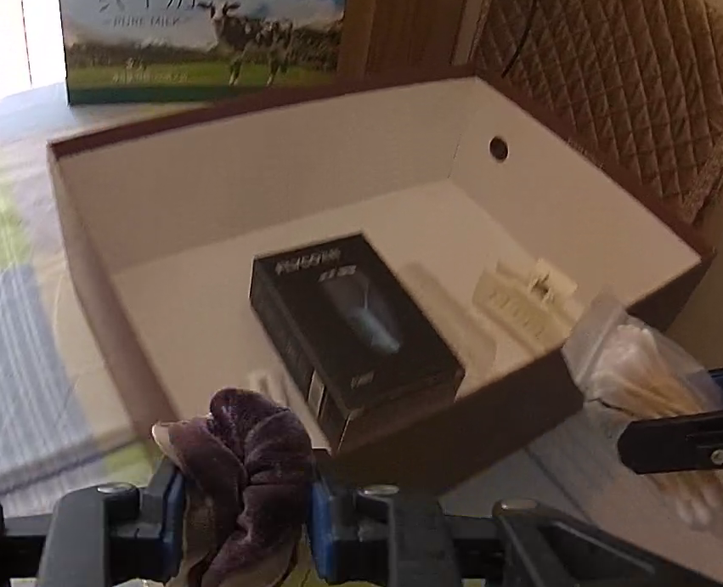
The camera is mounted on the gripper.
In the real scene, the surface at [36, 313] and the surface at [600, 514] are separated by 38.8 centimeters, point to point.
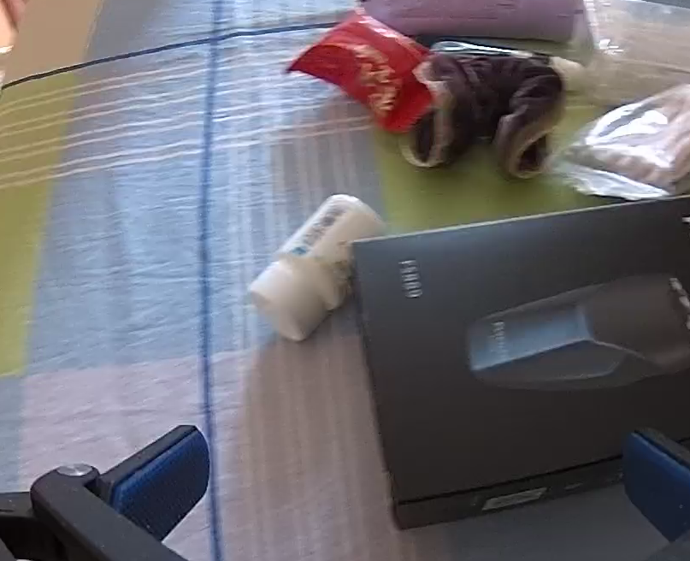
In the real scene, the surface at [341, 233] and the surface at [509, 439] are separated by 9.1 centimeters, point to point.
